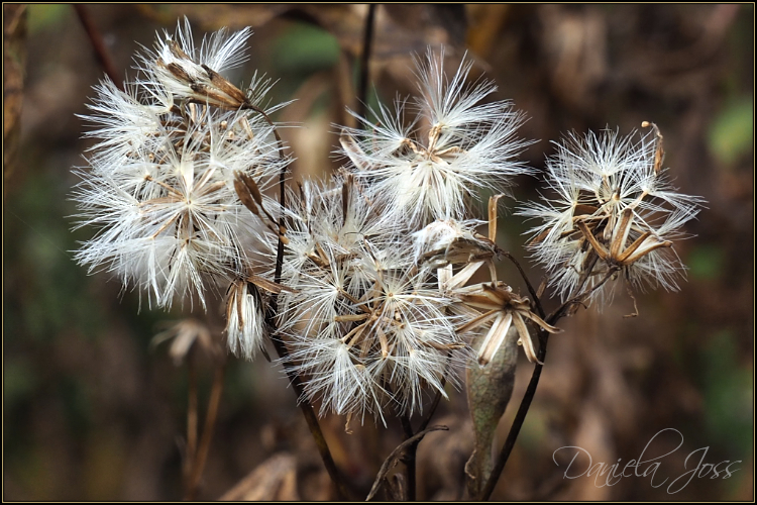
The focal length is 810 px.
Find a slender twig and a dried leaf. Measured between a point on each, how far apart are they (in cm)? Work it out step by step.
Slender twig: at (283, 347), depth ≈ 9.3 cm
Dried leaf: at (488, 406), depth ≈ 9.4 cm
Difference in the image plane ≈ 2.5 cm
Depth difference = 9.4 - 9.3 = 0.1 cm
Total distance = √(difference in the image plane² + depth difference²) = √(2.5² + 0.1²) = 2.5 cm
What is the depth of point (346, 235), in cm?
9.5
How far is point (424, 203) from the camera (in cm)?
9.4
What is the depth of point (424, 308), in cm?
9.5
